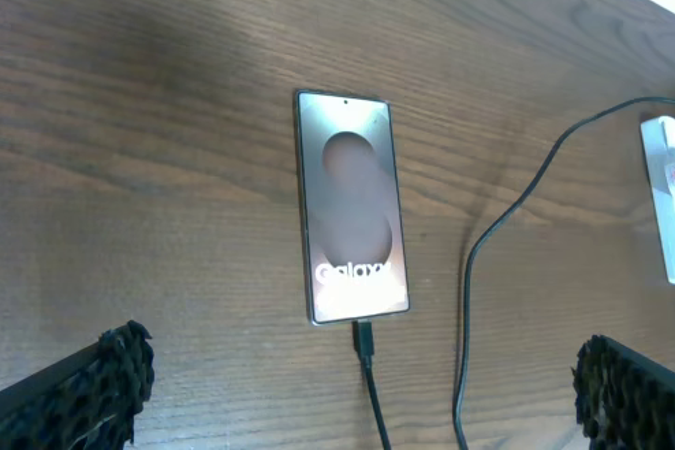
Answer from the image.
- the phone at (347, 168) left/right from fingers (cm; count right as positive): -1.2
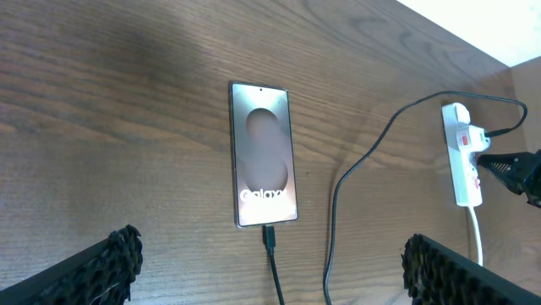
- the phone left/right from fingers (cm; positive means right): -1.2
